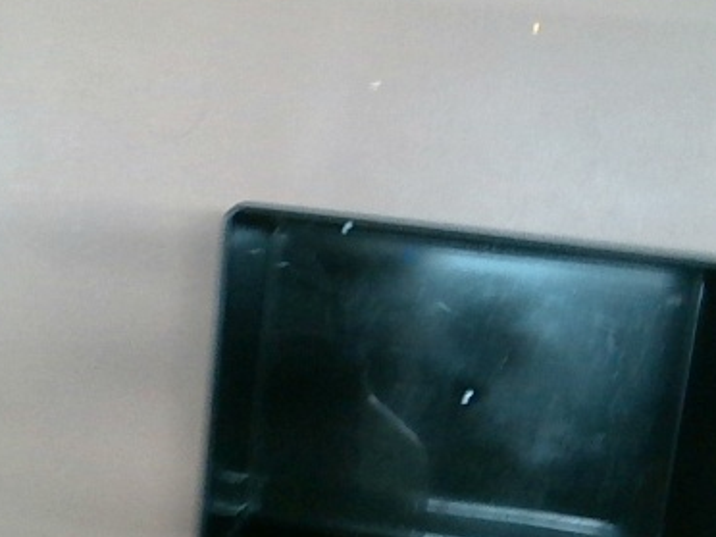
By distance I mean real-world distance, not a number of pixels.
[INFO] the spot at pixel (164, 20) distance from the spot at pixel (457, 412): 34.9 cm
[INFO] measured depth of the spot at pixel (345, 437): 54.2 cm
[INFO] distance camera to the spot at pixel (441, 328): 53.0 cm
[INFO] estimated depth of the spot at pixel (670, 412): 51.9 cm
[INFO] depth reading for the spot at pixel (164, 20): 53.5 cm
